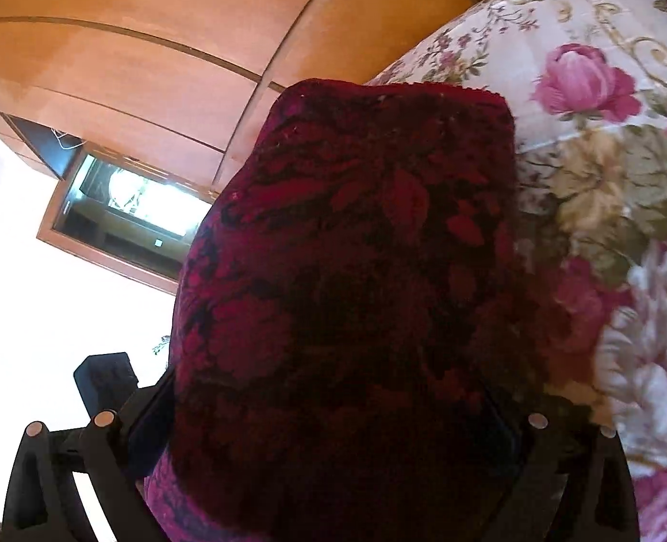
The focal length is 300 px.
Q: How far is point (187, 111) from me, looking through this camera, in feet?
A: 2.1 ft from the camera.
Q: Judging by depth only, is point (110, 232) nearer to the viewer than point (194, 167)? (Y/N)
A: N
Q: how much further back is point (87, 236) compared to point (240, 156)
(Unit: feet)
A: The gap is 4.0 ft.
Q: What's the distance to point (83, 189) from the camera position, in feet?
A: Estimated at 6.8 ft.
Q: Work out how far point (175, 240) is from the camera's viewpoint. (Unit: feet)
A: 8.2 ft or so.
